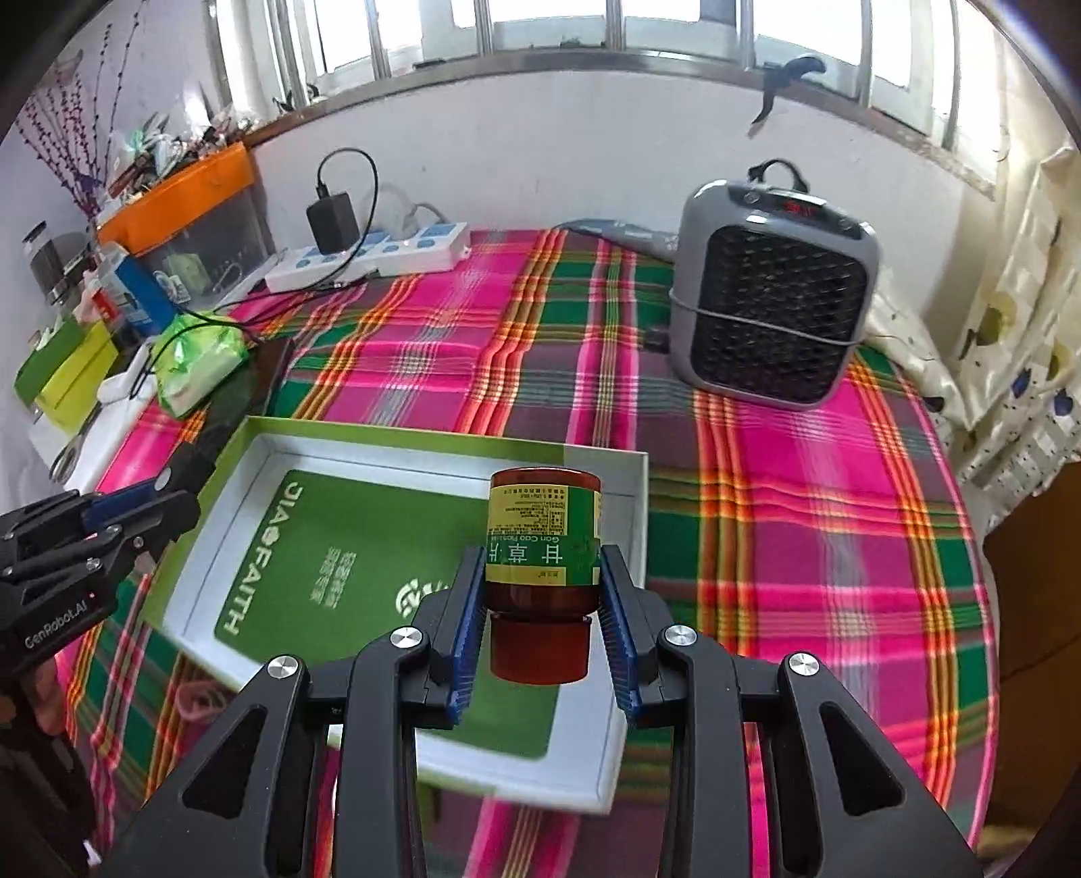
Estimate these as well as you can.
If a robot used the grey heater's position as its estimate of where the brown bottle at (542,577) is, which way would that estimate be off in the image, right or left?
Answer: right
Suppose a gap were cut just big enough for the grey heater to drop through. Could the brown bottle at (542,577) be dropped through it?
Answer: yes
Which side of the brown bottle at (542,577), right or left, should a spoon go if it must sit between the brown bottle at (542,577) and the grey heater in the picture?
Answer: right
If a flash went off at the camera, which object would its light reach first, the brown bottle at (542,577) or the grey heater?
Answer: the brown bottle
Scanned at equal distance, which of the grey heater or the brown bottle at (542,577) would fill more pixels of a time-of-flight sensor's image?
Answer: the grey heater
